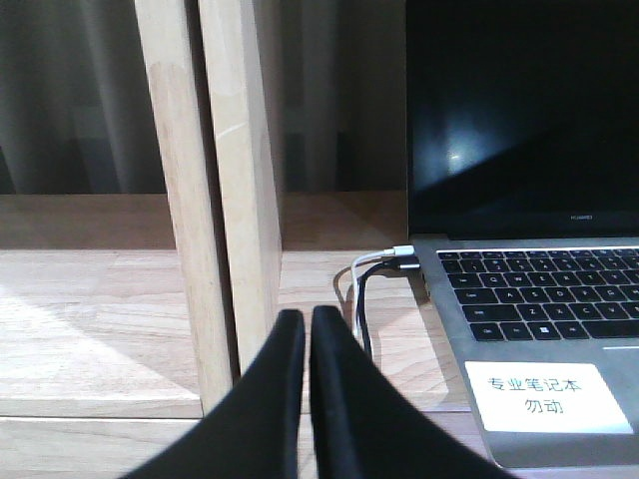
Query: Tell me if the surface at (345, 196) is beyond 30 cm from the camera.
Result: Yep.
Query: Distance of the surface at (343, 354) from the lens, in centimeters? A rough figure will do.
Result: 9 cm.
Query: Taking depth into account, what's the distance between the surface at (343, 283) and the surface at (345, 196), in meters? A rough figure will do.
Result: 0.17 m.
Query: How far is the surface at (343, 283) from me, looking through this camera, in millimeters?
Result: 407 mm.
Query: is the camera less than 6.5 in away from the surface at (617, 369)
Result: Nope.
